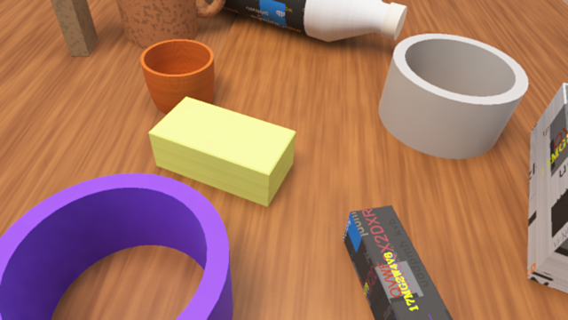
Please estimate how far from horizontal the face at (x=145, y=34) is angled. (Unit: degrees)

Around 89 deg.

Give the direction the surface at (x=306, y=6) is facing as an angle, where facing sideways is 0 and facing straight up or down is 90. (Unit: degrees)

Around 11 deg.

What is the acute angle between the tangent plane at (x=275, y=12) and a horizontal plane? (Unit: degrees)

Around 76 deg.

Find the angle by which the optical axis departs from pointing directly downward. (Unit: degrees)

Around 45 deg.

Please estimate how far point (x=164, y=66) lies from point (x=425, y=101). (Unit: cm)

Around 20cm.

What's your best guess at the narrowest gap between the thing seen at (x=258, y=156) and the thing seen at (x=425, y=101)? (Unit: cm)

Around 8cm.

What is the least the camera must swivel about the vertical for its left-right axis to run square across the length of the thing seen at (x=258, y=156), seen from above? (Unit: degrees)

Around 71 deg.

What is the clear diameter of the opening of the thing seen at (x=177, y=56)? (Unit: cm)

Around 5cm.

